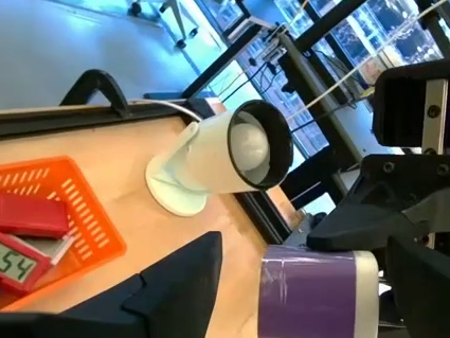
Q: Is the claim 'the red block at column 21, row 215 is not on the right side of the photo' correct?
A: yes
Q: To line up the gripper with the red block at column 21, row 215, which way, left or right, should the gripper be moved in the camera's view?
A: left
